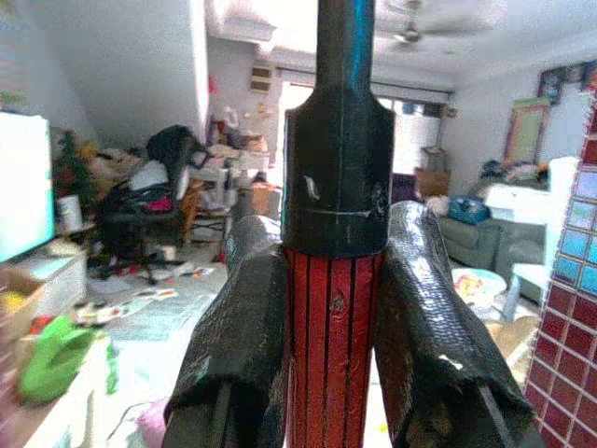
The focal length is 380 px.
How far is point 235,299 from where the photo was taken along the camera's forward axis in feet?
0.222

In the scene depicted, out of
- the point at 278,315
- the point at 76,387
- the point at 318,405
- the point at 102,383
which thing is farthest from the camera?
the point at 102,383

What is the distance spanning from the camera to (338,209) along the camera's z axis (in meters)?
0.072

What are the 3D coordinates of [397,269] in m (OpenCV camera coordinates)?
(0.019, 0.009, 0.073)

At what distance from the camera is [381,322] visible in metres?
0.079

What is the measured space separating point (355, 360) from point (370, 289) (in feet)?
0.061

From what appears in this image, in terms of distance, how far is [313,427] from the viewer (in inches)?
3.77

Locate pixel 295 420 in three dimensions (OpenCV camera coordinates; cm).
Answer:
(-0.1, 5.2, 9.9)

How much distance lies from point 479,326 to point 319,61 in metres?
0.053

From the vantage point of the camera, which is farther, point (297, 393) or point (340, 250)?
point (297, 393)

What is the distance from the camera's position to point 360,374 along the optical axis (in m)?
0.088

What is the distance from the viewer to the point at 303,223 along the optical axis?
0.246 feet

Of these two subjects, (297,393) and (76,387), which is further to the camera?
(76,387)

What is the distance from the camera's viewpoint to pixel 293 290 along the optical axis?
82 millimetres

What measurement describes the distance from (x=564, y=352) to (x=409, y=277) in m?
0.731

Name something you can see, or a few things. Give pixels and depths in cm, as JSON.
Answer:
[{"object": "stiff red handle", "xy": [328, 345], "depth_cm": 8.3}]

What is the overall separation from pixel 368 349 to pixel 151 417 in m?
1.288

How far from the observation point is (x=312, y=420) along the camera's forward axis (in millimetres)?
95
